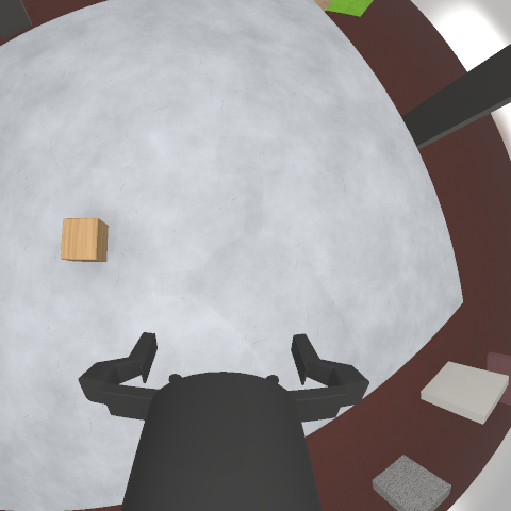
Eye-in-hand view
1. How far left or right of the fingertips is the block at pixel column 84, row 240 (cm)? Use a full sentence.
I need to move sideways to line up with the block at pixel column 84, row 240, and the move is 10.2 cm left.
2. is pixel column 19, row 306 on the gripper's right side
No
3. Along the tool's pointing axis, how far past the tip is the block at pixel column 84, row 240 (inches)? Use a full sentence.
For the fingertips to be even with the block at pixel column 84, row 240, the arm must advance 2.0 in.
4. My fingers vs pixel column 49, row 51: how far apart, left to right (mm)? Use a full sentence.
The horizontal offset in the image from the tool tip to pixel column 49, row 51 is 216 mm left.
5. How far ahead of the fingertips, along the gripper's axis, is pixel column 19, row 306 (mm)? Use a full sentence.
Depth-wise, along the approach, pixel column 19, row 306 lies in front of the fingers by 45 mm.
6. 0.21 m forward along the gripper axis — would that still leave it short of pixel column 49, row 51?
No
